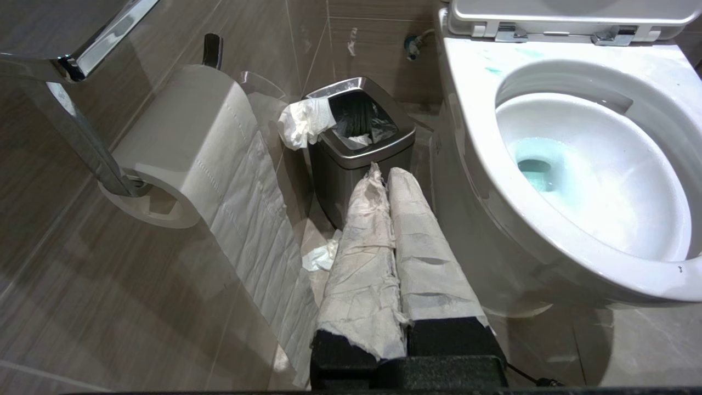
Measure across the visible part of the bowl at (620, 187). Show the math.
Real size ≈ 33.5 cm
Opposite edges: (516, 98), (687, 245)
Size in pixels = √((687 − 516)² + (245 − 98)²) = 225 px
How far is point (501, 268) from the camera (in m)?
0.549
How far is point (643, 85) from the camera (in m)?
0.561
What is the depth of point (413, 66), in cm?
108.9
